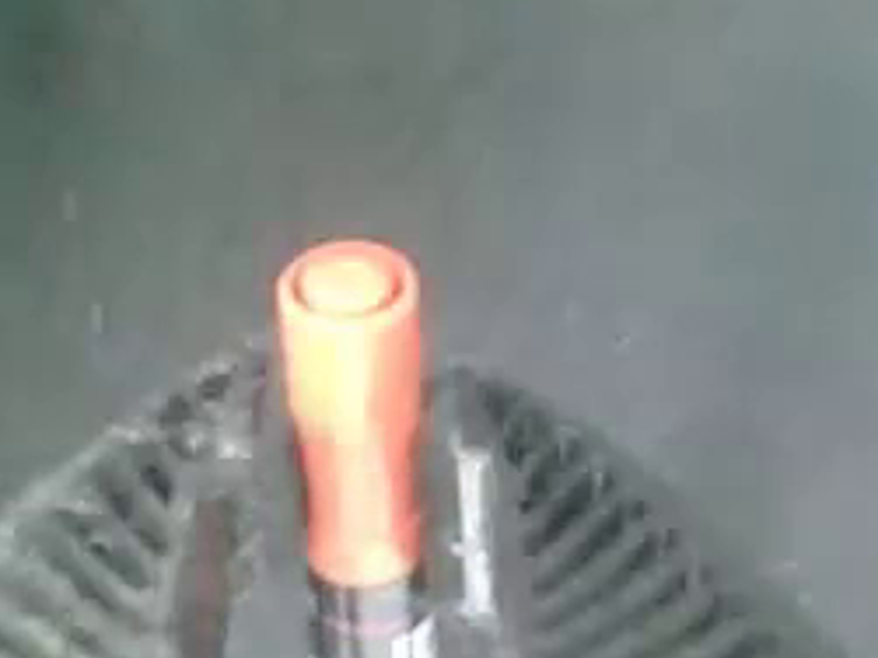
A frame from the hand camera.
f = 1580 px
Input: The orange cap at pixel [348, 299] length?
a. 0.029 meters
b. 0.014 meters
c. 0.062 meters
Output: a.
Input: Find the true width of the orange cap at pixel [348, 299]. Report lengths in meters.
Output: 0.010 meters
Input: How far is the orange cap at pixel [348, 299] from where the picture was taken?
a. 0.081 meters
b. 0.127 meters
Output: b.
